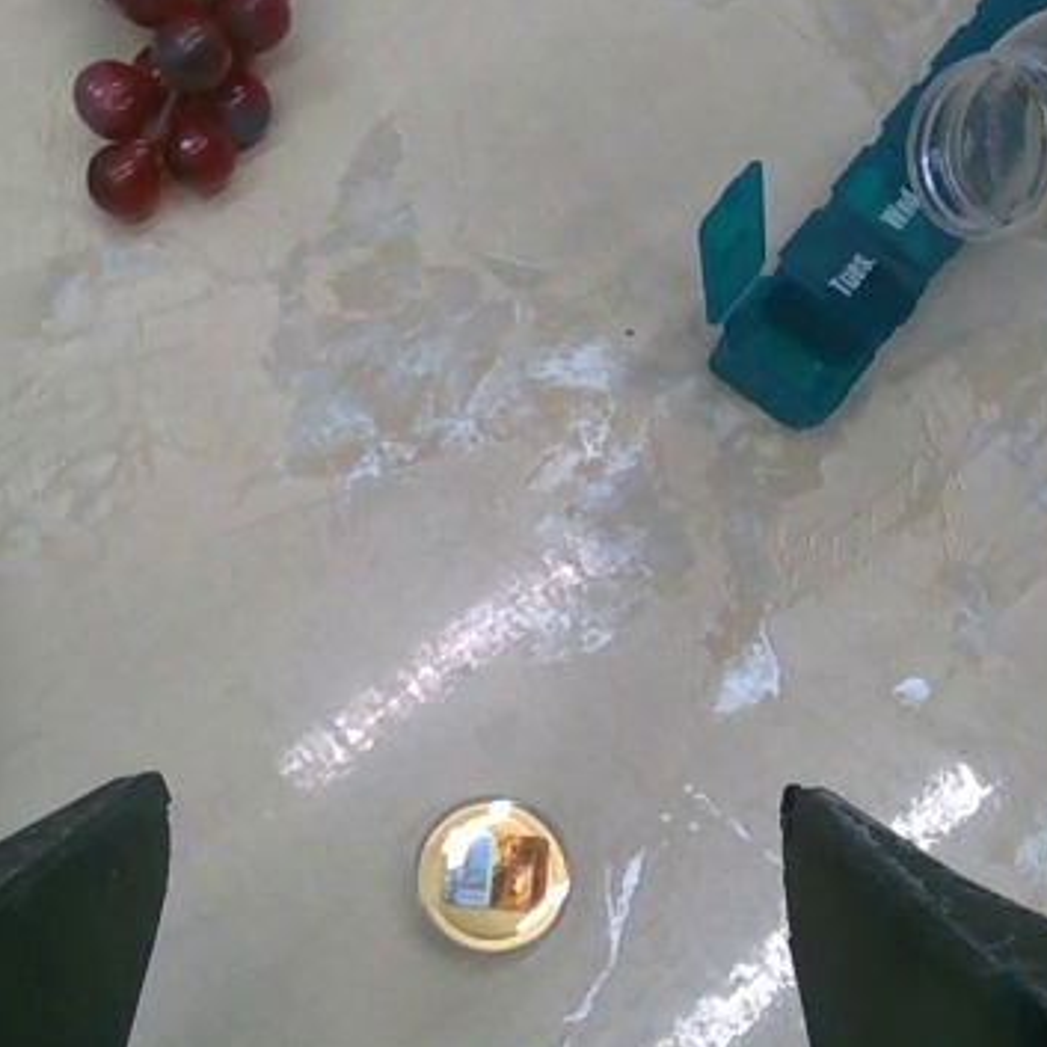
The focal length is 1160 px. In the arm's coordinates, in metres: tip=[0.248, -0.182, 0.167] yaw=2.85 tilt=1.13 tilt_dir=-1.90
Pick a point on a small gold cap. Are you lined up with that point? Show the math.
Small gold cap: pixel (493, 867)
Where the gripper would land if it went straight down: (444, 879)
Offset right in the picture ≈ 0.012 m
Offset up in the picture ≈ 0.002 m
Picture right, in the arm's axes = (cos(yaw), sin(yaw)) = (cos(2.85), sin(2.85)) = (-0.958, 0.287)
Picture up, in the arm's axes = (-sin(yaw), cos(yaw)) = (-0.287, -0.958)
Move = offset right × picture right + offset up × picture up = 0.012 × (-0.958, 0.287) + 0.002 × (-0.287, -0.958) = (-0.012, 0.002) m
Target = tip + move = (0.248, -0.182) + (-0.012, 0.002) = (0.236, -0.180) m
Length of the move = √((-0.012)² + 0.002²) = 0.012 m
Lined up (within 0.02 m)? 0.012 < 0.02, so yes
